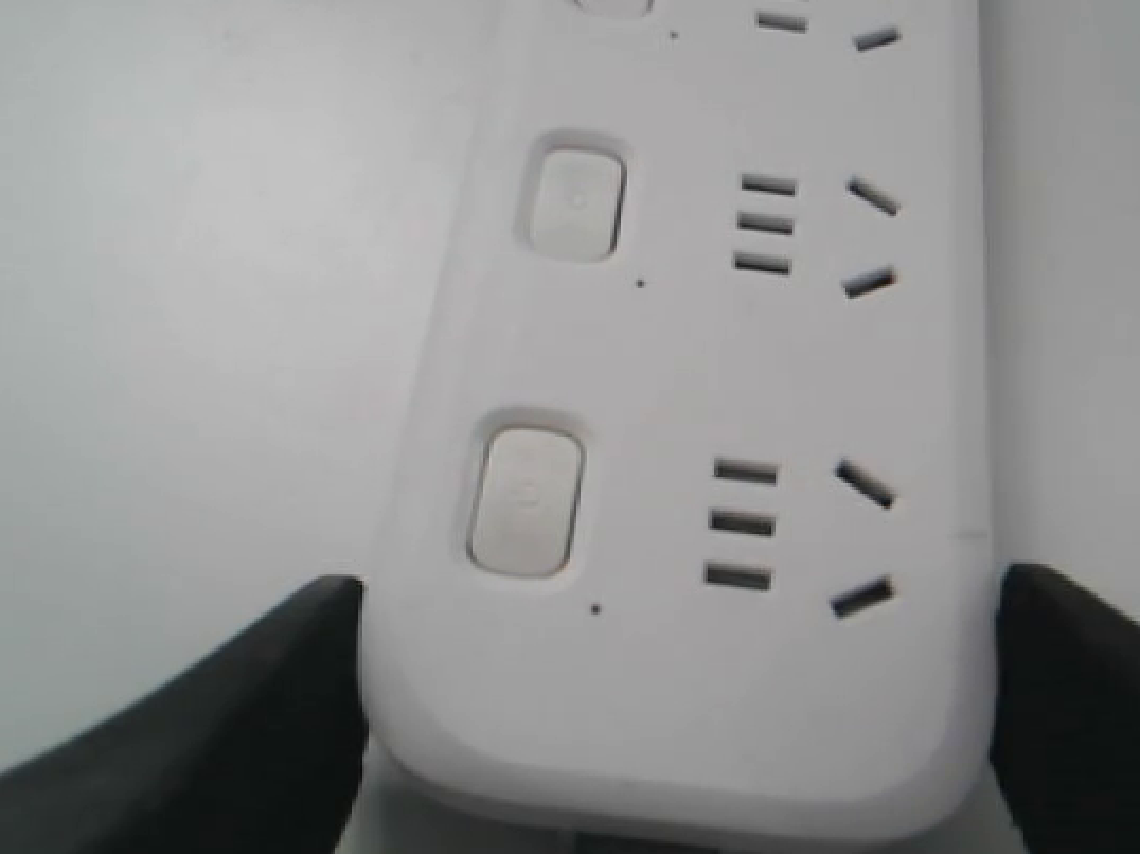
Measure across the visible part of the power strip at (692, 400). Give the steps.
Physical size ≈ 6.8 cm
Endpoints: (416, 400), (984, 400)
Size in pixels = 984 − 416 = 568 px
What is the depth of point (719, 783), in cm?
10.5
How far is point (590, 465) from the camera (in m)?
0.12
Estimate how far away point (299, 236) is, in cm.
16.4
